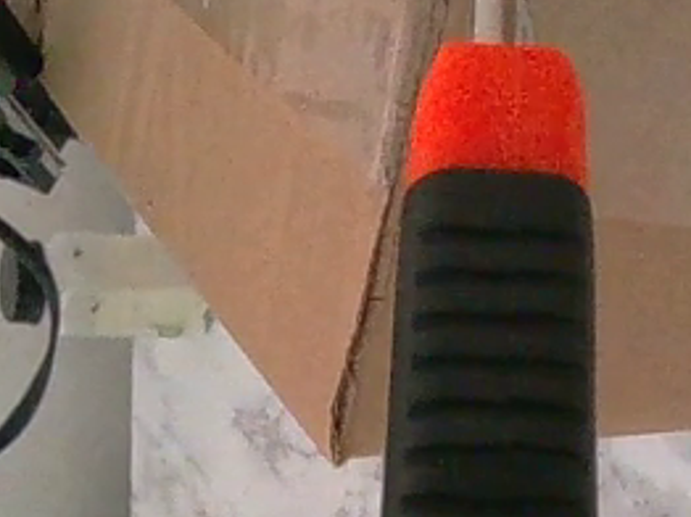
Q: Report the point-to-point distance between the spot at pixel (462, 233) and the orange collar at (499, 114). Tell me briefly.
A: Around 1.0 centimeters, point to point.
Q: Does the spot at pixel (167, 112) or the spot at pixel (494, 444) sit farther from the camera? Tell me briefly.
A: The spot at pixel (167, 112) is further.
Q: Give me the depth of the orange collar at (499, 114). Tell me briefly.
A: Maybe 7.5 centimeters.
